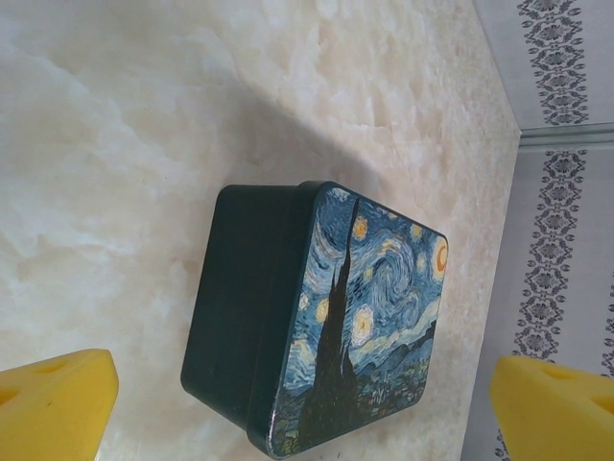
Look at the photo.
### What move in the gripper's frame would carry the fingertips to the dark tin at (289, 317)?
left: 0.6 centimetres, down: 3.4 centimetres, forward: 6.4 centimetres

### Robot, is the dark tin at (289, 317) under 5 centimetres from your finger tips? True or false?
false

